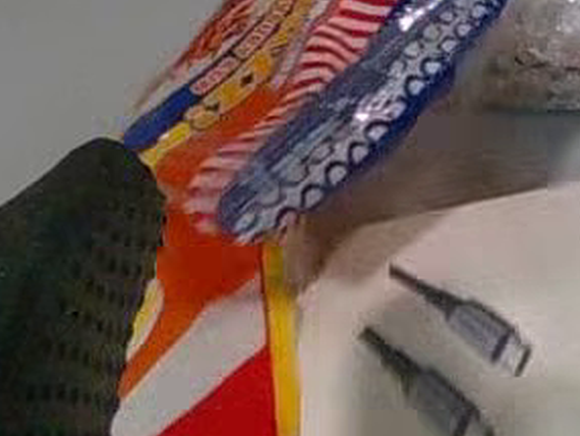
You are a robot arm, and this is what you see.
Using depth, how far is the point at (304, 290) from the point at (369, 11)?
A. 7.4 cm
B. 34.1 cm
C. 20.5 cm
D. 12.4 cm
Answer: A
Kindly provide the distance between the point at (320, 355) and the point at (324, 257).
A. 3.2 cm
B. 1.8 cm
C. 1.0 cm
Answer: A
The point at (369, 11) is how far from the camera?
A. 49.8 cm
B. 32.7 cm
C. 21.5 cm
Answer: C
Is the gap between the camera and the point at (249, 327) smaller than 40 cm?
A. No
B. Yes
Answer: B
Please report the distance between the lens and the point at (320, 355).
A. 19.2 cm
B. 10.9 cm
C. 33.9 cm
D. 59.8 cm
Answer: A
